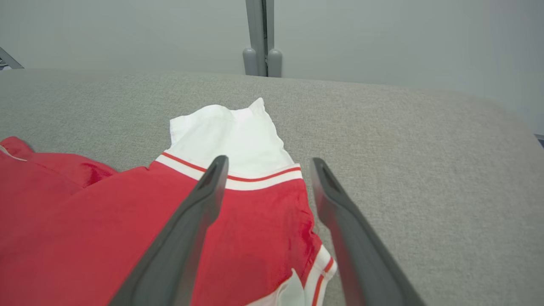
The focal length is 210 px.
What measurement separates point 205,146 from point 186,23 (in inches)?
17.97

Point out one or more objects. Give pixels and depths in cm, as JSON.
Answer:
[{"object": "red garment", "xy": [106, 212], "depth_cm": 17.8}]

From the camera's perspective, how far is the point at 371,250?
0.061m

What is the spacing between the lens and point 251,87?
0.312 metres

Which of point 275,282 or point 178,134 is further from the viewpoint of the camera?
point 178,134

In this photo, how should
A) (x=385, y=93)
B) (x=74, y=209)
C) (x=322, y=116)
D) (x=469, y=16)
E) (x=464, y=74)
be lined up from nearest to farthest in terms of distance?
(x=74, y=209) < (x=322, y=116) < (x=385, y=93) < (x=469, y=16) < (x=464, y=74)

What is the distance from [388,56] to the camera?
0.515 m

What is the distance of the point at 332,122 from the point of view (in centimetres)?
26.3

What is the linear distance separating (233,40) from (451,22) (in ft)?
1.641

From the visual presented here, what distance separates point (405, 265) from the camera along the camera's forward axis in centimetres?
17.4

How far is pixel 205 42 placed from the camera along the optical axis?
558mm

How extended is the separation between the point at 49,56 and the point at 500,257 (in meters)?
1.162

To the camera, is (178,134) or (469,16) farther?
(469,16)

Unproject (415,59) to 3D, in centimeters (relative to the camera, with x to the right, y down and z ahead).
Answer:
(35.9, -22.5, 51.0)

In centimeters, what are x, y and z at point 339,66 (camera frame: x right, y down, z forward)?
(18.5, -22.5, 56.4)

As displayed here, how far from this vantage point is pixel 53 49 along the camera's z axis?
0.639 m

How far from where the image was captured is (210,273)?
16.1 centimetres

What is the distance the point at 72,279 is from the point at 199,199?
0.579 ft
